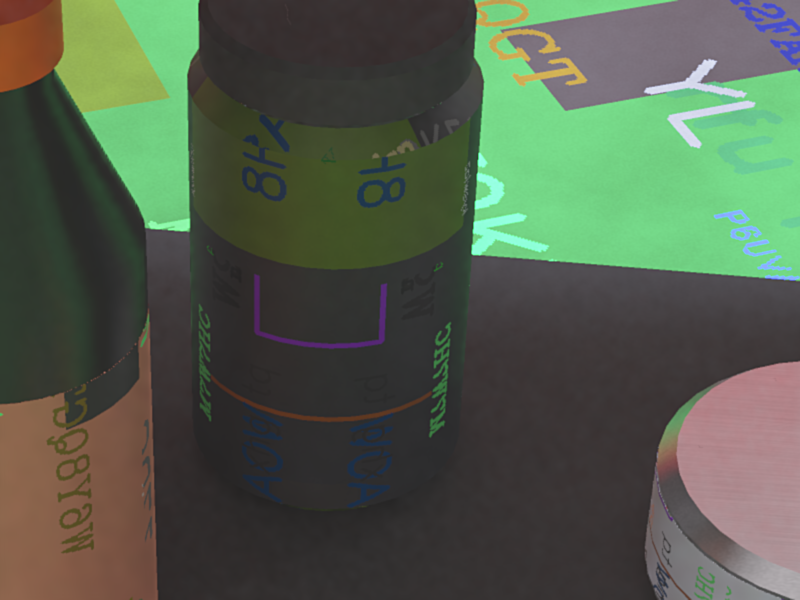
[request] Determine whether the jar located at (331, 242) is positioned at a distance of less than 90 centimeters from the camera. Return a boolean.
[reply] true
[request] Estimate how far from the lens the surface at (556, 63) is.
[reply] about 77 centimeters
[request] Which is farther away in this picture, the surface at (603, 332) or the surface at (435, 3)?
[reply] the surface at (603, 332)
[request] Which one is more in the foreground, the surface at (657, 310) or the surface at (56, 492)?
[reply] the surface at (56, 492)
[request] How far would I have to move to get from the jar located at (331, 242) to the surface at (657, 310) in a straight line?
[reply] about 15 centimeters
